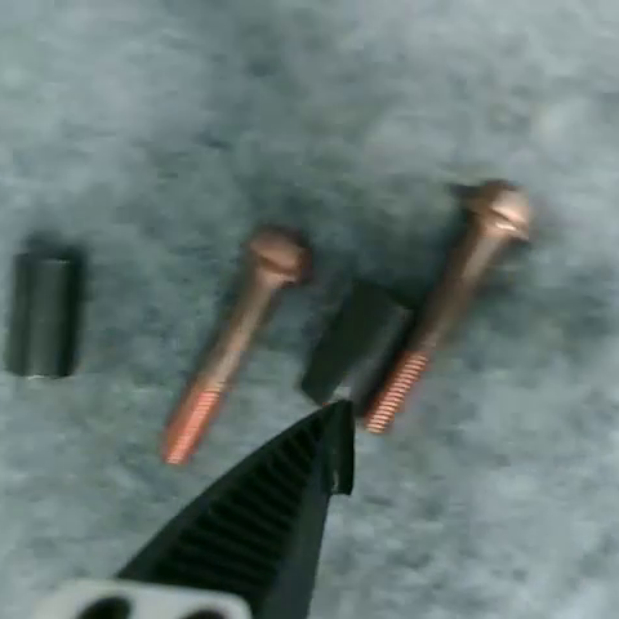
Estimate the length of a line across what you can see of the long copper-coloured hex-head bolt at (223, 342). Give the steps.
True size ≈ 6.6 cm
Edge pixels: (165, 435), (291, 236)
Apparent size = √((291 - 165)² + (435 - 236)²) = 236 px
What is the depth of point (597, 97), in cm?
14.7
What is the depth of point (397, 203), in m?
0.153
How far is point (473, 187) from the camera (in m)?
0.151
